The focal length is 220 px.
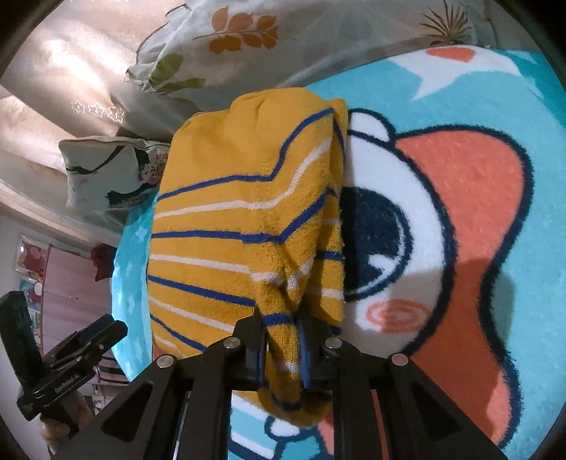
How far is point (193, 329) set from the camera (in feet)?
0.442

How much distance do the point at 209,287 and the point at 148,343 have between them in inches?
11.37

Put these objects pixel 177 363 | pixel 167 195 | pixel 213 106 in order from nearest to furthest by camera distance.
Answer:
pixel 177 363, pixel 167 195, pixel 213 106

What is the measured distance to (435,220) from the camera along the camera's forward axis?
4.29 inches

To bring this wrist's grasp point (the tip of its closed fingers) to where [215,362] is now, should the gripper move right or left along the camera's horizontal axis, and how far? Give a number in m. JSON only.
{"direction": "left", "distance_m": 0.023}

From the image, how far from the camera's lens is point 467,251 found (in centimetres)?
9.1

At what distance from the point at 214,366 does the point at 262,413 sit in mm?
127

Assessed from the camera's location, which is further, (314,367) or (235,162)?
(235,162)

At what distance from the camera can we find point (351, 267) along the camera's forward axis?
0.138 m

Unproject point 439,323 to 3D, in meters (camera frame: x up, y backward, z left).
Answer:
(-0.046, -0.092, -0.091)

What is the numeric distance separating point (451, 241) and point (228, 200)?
14.5 centimetres

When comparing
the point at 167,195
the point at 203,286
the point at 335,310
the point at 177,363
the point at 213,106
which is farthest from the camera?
the point at 213,106

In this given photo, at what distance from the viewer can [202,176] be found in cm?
17.1

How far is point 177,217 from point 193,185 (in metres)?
0.032

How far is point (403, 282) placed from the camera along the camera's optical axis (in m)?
0.114

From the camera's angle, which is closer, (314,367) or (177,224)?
(314,367)

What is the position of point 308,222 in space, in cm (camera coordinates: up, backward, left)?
(1.0, -10.9, -1.4)

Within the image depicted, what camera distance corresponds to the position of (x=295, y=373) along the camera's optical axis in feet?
0.288

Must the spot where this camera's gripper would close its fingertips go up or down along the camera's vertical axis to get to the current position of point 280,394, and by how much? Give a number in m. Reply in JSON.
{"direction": "down", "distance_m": 0.036}

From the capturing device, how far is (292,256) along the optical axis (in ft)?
0.349

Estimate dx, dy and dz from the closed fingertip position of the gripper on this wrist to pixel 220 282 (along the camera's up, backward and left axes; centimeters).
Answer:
(1.2, -0.2, 3.8)

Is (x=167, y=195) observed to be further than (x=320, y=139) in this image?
Yes

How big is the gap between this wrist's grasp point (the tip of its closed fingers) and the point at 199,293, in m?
0.057

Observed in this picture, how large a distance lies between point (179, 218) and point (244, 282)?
9.9 cm

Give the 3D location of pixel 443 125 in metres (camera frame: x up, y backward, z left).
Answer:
(0.089, -0.111, -0.124)

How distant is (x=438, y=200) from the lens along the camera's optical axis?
0.360 ft

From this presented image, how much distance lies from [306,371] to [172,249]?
15.0 centimetres
